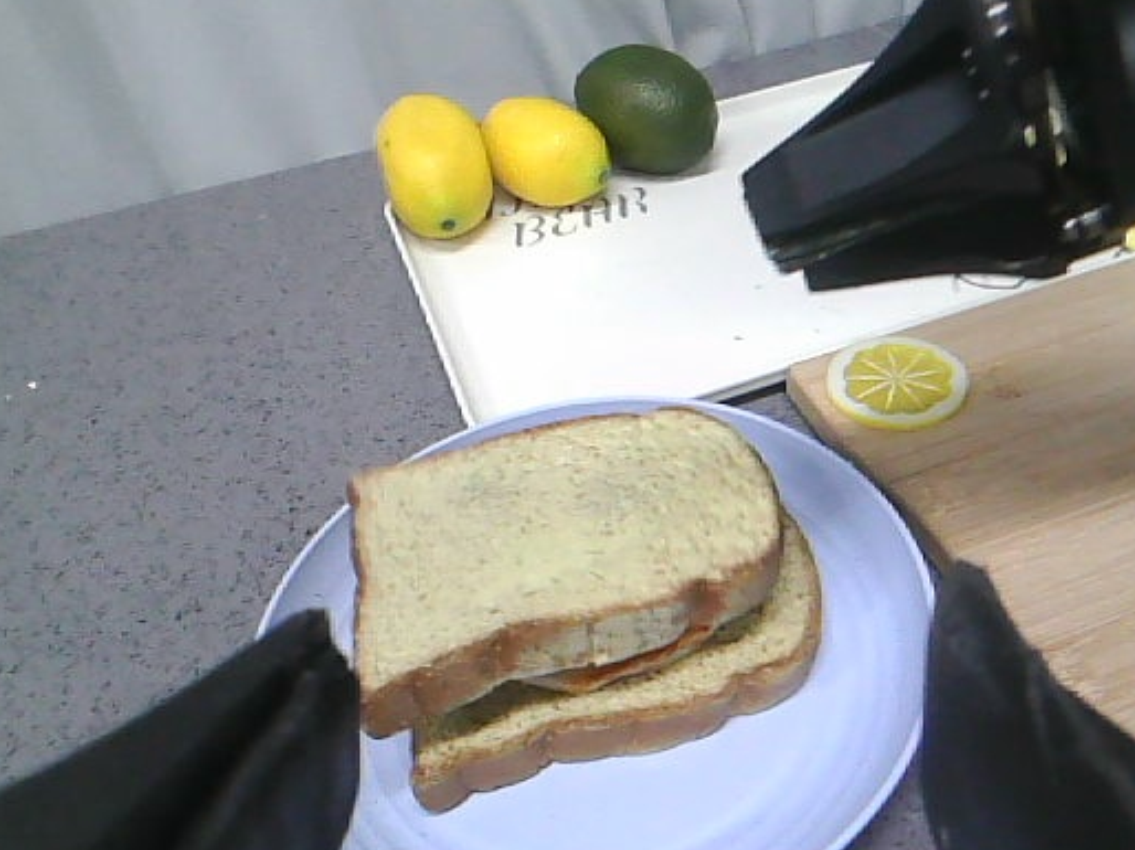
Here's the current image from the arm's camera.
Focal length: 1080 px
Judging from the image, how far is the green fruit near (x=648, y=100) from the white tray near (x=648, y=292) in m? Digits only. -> 0.123
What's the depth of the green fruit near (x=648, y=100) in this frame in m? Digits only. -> 0.595
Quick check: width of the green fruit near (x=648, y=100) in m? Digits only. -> 0.063
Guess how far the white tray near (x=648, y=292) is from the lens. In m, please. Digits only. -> 0.546
